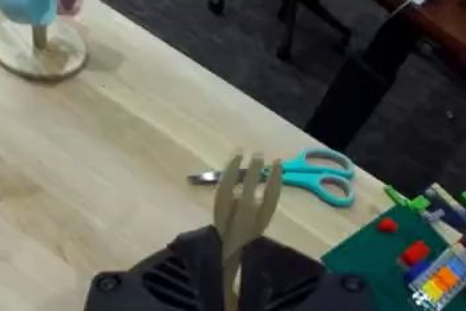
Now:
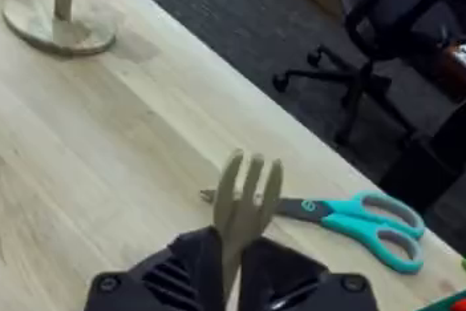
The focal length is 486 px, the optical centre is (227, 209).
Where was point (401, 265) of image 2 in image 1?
[339, 201]
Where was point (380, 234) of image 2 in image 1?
[321, 181]
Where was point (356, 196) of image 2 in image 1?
[300, 154]
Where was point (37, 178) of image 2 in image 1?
[69, 195]
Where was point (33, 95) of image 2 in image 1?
[42, 125]
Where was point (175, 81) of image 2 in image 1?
[144, 83]
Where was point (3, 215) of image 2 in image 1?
[56, 229]
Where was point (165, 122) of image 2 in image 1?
[146, 124]
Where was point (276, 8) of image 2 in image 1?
out of view
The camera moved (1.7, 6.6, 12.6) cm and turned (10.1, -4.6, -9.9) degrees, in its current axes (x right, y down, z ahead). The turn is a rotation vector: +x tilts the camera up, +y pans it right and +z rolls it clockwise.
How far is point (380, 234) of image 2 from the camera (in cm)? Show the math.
Match in image 1: (321, 181)
Lens distortion: small
With the camera's turn undone = (321, 181) rotated by (-10.1, 4.6, 9.9) degrees = (359, 287)
Disparity in y = 287 − 234 = 53 px
Pixels from centre = 287 − 209 = 78 px
Depth = (focal length × move down − pixels from centre × move ahead) ÷ disparity = (486 × 6.6 − 78 × 12.6) ÷ 53 = (3207.6 − 982.8) ÷ 53 = 2224.8 ÷ 53 = 42.0 cm
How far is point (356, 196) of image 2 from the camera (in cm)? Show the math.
Match in image 1: (300, 154)
Lens distortion: small
With the camera's turn undone = (300, 154) rotated by (-10.1, 4.6, 9.9) degrees = (341, 256)
Disparity in y = 256 − 196 = 60 px
Pixels from centre = 256 − 209 = 47 px
Depth = (focal length × move down − pixels from centre × move ahead) ÷ disparity = (486 × 6.6 − 47 × 12.6) ÷ 60 = (3207.6 − 592.2) ÷ 60 = 2615.4 ÷ 60 = 43.6 cm
